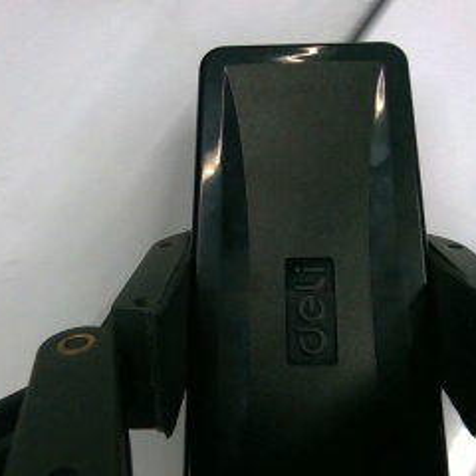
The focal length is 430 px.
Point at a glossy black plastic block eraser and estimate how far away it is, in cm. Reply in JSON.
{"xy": [312, 385], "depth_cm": 7.2}
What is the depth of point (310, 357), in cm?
7.4
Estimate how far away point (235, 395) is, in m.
0.072
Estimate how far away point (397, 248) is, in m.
0.080
